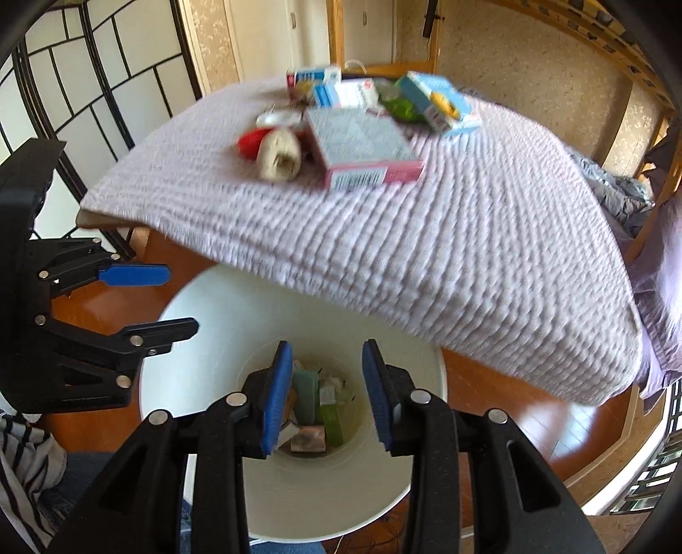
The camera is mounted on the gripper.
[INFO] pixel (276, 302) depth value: 31 cm.
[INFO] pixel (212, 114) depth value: 31 cm.
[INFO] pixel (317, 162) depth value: 18 cm.
